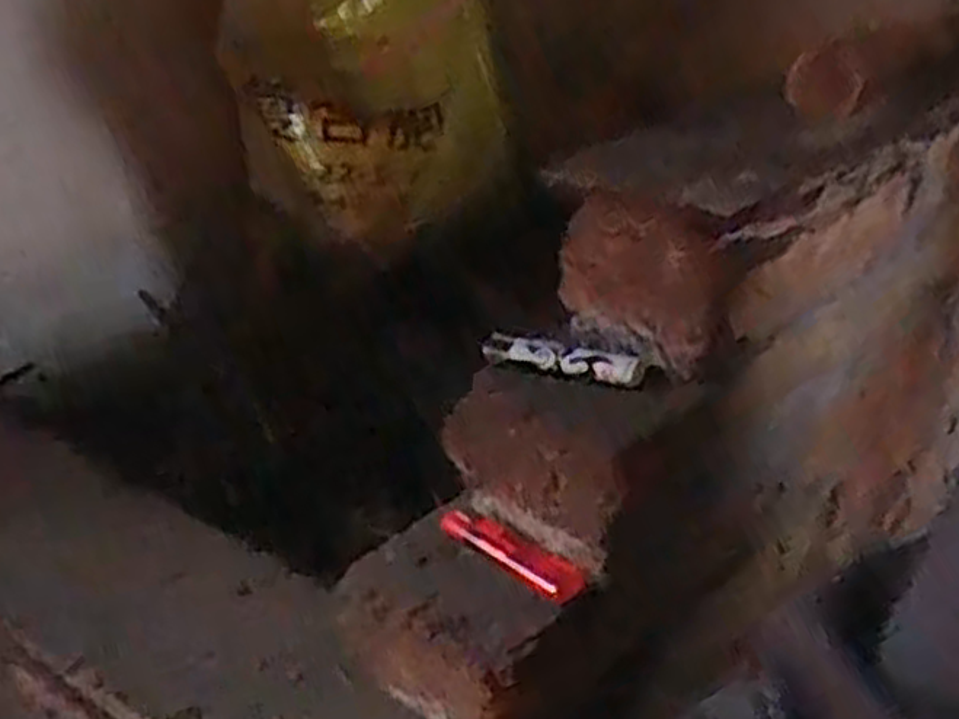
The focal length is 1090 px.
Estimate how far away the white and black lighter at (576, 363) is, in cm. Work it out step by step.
Opposite edges: (481, 343), (648, 374)
Actual size ≈ 8.3 cm
Size in the image = √((648 - 481)² + (374 - 343)²) = 170 px
Distance = focal length · actual size / size in the image = 1090 · 8.3 / 170 = 53.2 cm
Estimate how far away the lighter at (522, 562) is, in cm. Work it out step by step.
Opposite edges: (445, 513), (581, 593)
Actual size ≈ 7.5 cm
Size in the image = √((581 - 445)² + (593 - 513)²) = 158 px
Distance = focal length · actual size / size in the image = 1090 · 7.5 / 158 = 51.7 cm
